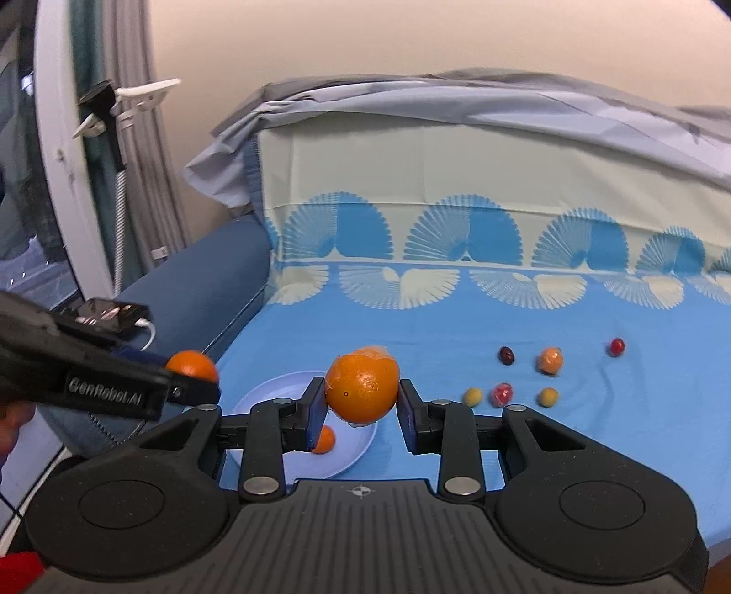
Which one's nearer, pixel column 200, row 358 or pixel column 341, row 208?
pixel column 200, row 358
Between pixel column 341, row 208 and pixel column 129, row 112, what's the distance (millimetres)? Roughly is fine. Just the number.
654
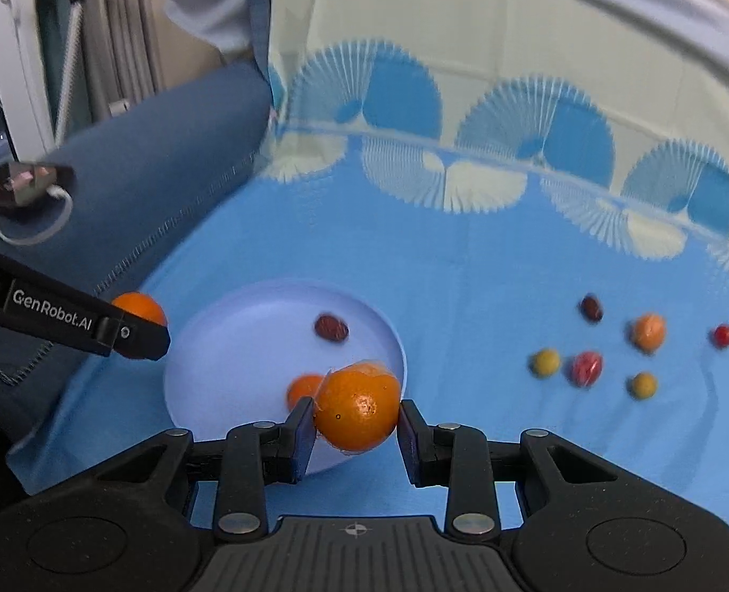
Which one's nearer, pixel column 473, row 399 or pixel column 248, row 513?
pixel column 248, row 513
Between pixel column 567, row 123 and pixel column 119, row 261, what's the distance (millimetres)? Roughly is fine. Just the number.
670
